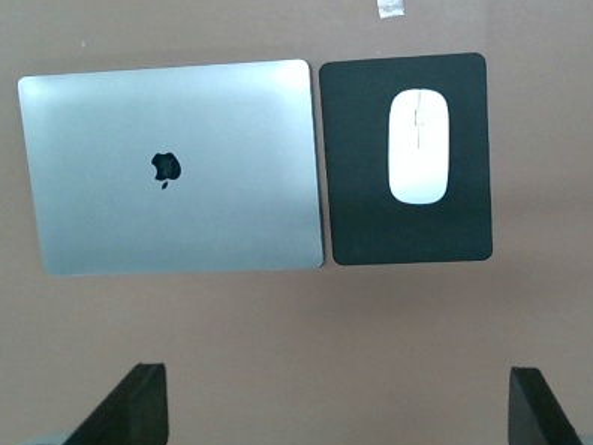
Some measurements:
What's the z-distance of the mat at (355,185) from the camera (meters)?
0.584 m.
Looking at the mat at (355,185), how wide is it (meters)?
0.161 m.
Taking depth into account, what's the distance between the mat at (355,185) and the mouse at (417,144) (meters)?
0.074 m.
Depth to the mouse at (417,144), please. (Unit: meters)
0.573 m.
